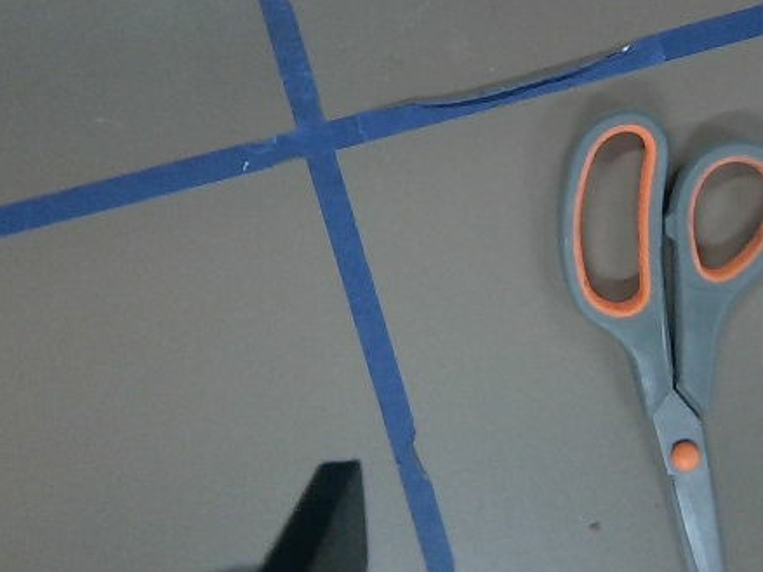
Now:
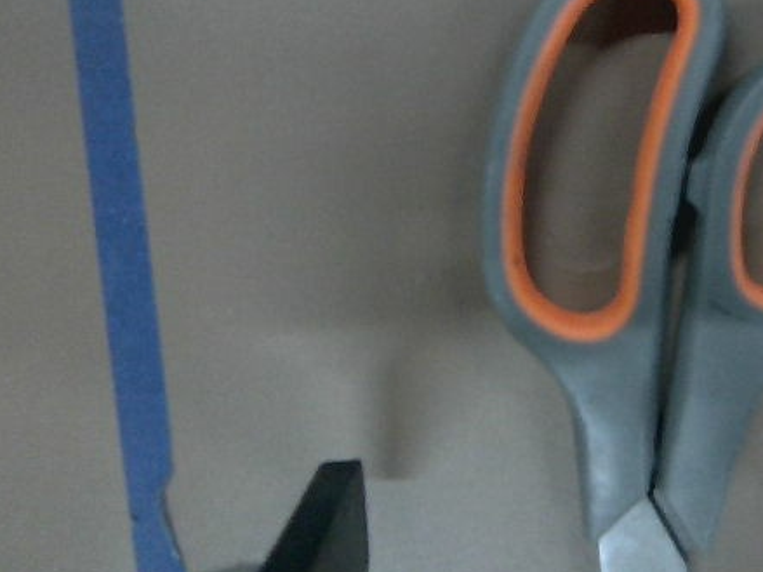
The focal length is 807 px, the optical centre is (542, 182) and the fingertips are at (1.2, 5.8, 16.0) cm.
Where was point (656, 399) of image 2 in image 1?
[668, 337]
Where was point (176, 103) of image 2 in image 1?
[384, 235]
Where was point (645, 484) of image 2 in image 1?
[671, 382]
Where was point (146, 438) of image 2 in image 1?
[398, 418]
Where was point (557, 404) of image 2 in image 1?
[617, 351]
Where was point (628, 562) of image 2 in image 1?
[669, 424]
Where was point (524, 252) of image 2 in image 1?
[587, 278]
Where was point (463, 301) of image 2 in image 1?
[558, 309]
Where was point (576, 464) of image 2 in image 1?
[633, 380]
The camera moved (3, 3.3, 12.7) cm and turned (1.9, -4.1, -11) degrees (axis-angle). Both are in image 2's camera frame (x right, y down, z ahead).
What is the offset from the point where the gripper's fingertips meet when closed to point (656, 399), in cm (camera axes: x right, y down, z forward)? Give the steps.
In image 1: (668, 337)
Lens distortion: small
Without the rotation = (668, 337) rotated by (-1.9, 4.1, 11) degrees = (693, 394)
Parallax in x = 693 - 656 = 37 px
Pixels from centre = 693 - 542 = 151 px
Depth = (focal length × move right - pixels from centre × move ahead) / parallax = (807 × 3 - 151 × 12.7) / 37 = (2421 - 1917.7) / 37 = 503.3 / 37 = 13.6 cm
Right of the camera = (x - centre x) × depth / focal length = (656 - 542) × 13.6 / 807 = 1.9 cm
Down from the camera = (y - centre y) × depth / focal length = (399 - 182) × 13.6 / 807 = 3.7 cm
From the fingertips = (right, down, depth) - fingertips = (1.9, 3.7, 13.6) - (1.2, 5.8, 16.0) = (0.7, -2.1, -2.4) cm
Between the fingers? no
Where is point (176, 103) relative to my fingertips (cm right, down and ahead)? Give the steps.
In image 1: (384, 235)
Lens distortion: small
Without the rotation = (384, 235) rotated by (-1.9, 4.1, 11) degrees = (433, 236)
Parallax in x = 433 - 176 = 257 px
Pixels from centre = 433 - 542 = -109 px
Depth = (focal length × move right - pixels from centre × move ahead) / parallax = (807 × 3 - (-109) × 12.7) / 257 = (2421 - (-1384.3)) / 257 = 3805.3 / 257 = 14.8 cm
Right of the camera = (x - centre x) × depth / focal length = (176 - 542) × 14.8 / 807 = -6.7 cm
Down from the camera = (y - centre y) × depth / focal length = (103 - 182) × 14.8 / 807 = -1.4 cm
From the fingertips = (right, down, depth) - fingertips = (-6.7, -1.4, 14.8) - (1.2, 5.8, 16.0) = (-7.9, -7.2, -1.2) cm
Between the fingers? no
